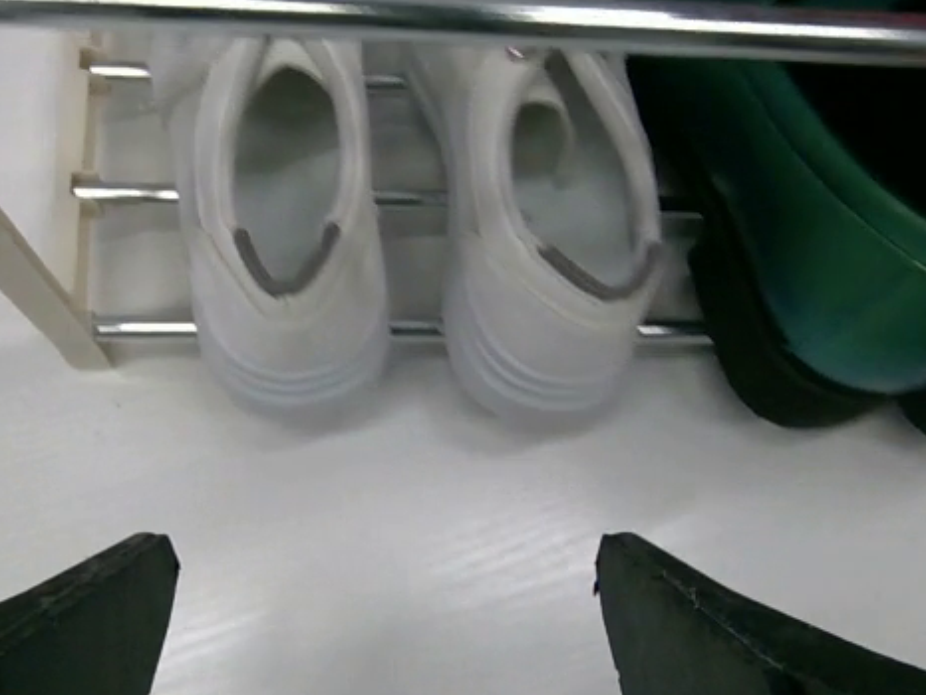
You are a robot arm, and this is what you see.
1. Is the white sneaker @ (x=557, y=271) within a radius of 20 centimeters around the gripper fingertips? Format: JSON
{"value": true}
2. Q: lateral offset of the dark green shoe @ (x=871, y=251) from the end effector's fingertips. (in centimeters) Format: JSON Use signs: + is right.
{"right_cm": 14.8}
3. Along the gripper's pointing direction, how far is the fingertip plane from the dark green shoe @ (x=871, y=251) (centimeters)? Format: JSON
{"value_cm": 11.9}
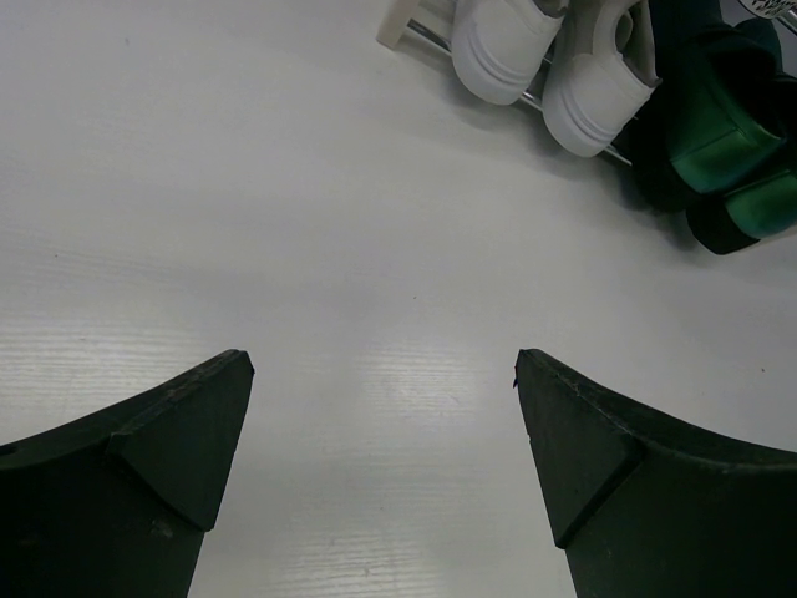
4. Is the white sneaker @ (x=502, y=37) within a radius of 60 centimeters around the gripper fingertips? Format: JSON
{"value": true}
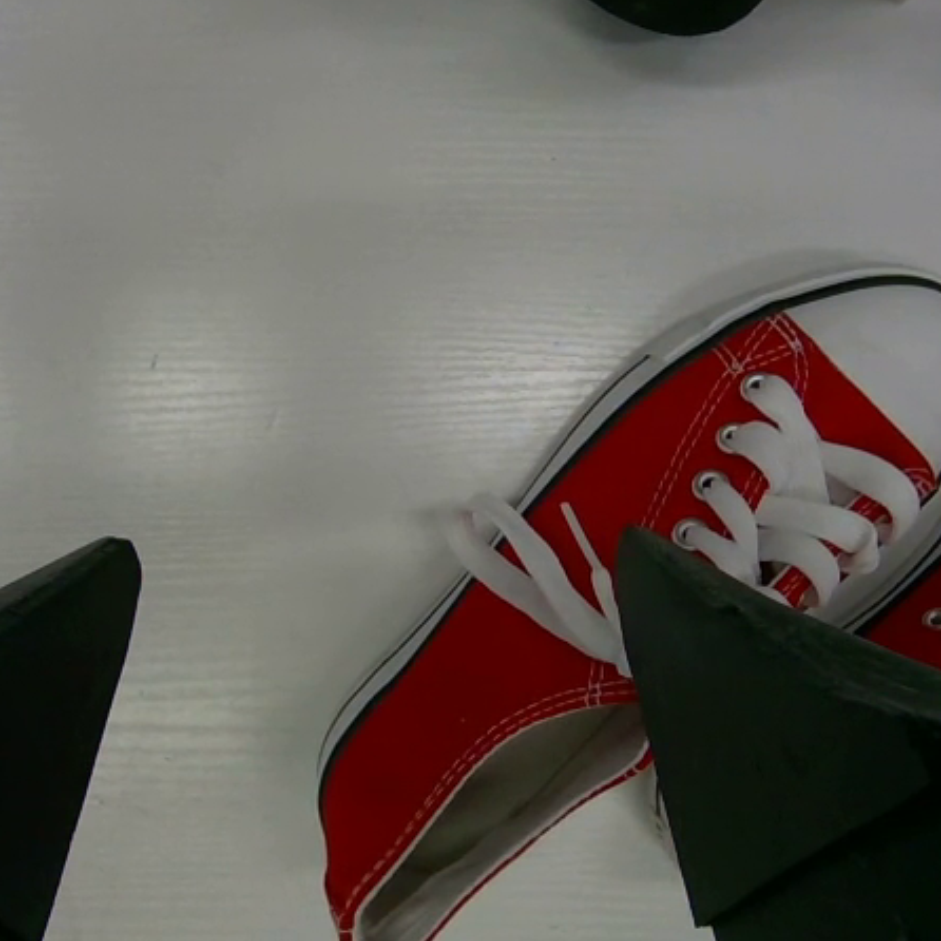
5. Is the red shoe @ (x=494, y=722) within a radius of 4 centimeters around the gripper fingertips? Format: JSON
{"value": false}
